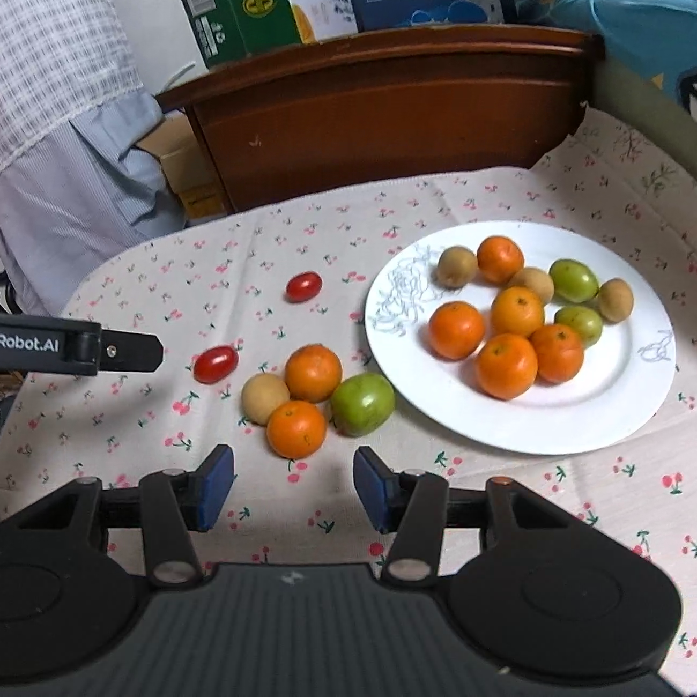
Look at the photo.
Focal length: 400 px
- Which horizontal direction does the green fruit at x=363, y=400 take toward the white plate at x=622, y=383 in this image, right or left?
Options: left | right
- right
- Thinking about the cloth at x=205, y=286, would the white plate at x=622, y=383 need to go farther away from the camera or closer to the camera to end up in the same spot?
Options: farther | closer
- farther
- Considering only the image's vertical axis, to reach the cloth at x=205, y=286, which way does the green fruit at x=363, y=400 need to move?
Options: up | down
- up
- Answer farther or closer: relative to the camera, which way must the cloth at x=205, y=286 move to reach the small orange at x=297, y=424?
Options: farther | closer
- closer
- Moving the cloth at x=205, y=286 horizontally to reach the white plate at x=622, y=383: right or left?
Options: left | right
- right
